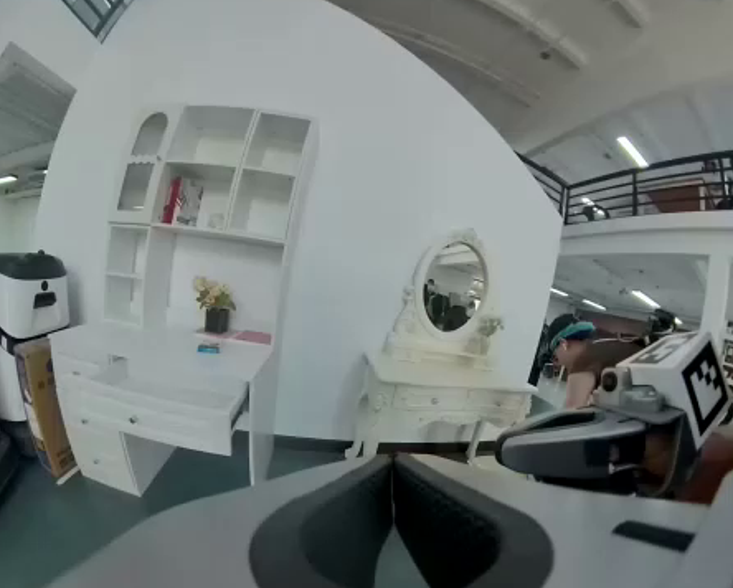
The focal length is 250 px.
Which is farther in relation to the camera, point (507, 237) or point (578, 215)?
point (578, 215)

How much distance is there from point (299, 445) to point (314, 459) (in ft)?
0.466

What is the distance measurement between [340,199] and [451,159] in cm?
77.6

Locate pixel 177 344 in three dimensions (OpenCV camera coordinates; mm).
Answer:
(-841, 189, 964)

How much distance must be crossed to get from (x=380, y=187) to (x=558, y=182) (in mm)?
4203

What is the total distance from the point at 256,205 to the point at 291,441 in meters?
1.449

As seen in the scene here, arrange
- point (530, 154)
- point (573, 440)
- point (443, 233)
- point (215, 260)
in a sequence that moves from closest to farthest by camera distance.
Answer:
point (573, 440) → point (215, 260) → point (443, 233) → point (530, 154)

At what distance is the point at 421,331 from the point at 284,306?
816mm

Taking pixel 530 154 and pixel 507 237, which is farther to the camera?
pixel 530 154

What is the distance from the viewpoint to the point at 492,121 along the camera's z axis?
3770 mm

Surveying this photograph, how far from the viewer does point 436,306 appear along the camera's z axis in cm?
155.4

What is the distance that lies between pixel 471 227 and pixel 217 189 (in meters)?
1.552

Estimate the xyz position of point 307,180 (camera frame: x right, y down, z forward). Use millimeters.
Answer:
(-320, -617, 1334)

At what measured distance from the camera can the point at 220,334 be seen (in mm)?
1197

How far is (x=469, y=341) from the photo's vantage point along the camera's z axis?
61.90 inches

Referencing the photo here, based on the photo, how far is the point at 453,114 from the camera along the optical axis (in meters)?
1.525

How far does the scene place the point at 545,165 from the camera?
400.1 cm

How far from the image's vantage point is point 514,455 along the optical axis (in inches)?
5.24

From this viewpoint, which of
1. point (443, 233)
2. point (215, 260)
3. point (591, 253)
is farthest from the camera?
point (591, 253)

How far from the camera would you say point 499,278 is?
1600mm

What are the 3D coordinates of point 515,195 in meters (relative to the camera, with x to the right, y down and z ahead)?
(1.071, -0.766, 1.638)

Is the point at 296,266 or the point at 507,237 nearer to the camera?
the point at 296,266

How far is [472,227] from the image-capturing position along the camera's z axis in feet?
5.162
